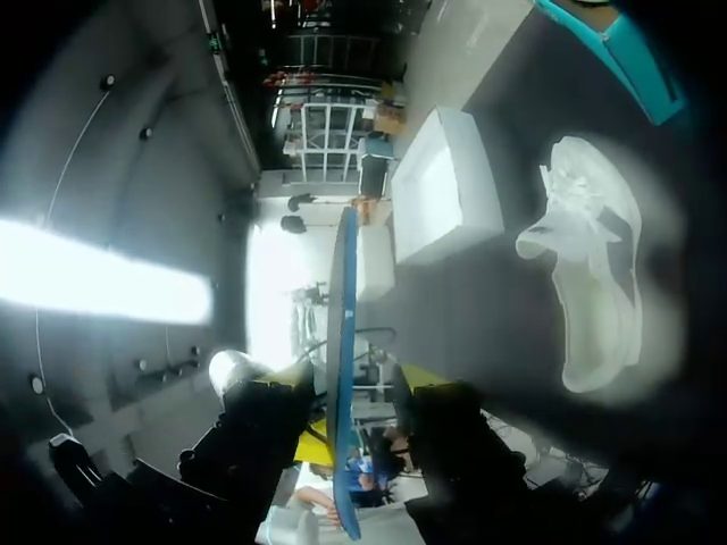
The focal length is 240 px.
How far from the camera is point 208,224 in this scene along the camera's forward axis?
11.757ft

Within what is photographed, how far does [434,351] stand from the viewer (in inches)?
26.77

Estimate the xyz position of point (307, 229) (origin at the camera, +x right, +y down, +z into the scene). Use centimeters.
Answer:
(-98.4, -93.1, 475.0)

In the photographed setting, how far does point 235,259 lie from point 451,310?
4.783 metres

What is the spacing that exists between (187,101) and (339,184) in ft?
11.608

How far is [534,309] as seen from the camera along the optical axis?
1.003ft

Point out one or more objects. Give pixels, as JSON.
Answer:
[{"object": "shoe", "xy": [591, 285]}]

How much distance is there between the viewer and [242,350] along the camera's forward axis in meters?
4.272

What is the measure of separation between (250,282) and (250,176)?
2.327 m

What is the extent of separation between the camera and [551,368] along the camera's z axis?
253 mm

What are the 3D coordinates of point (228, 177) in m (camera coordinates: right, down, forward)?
(-2.469, -1.912, 3.932)

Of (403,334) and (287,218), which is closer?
(403,334)

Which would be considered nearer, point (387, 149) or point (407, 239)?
point (407, 239)

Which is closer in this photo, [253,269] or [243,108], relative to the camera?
[243,108]

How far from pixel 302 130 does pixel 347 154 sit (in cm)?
120.6

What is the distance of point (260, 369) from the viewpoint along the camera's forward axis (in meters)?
0.294

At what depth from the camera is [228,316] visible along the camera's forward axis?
4.337 m

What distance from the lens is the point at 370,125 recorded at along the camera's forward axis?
355.8cm
